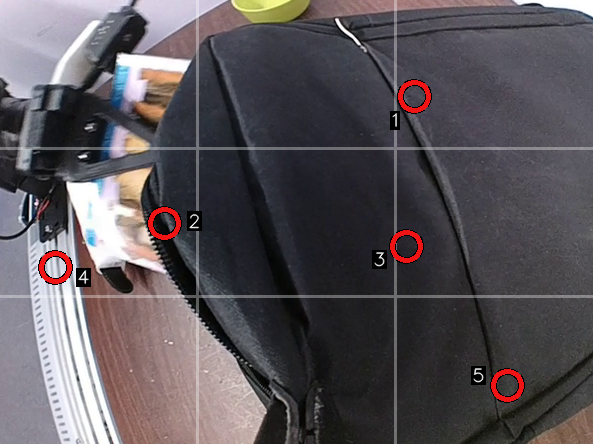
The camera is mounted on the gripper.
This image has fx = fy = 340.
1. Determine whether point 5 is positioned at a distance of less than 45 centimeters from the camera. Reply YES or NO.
YES
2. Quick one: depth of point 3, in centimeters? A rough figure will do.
21
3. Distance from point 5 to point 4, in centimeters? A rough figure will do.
55
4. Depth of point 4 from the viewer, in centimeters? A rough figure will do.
41
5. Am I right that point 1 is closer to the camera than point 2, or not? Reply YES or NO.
NO
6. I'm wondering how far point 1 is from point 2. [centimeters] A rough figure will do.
23
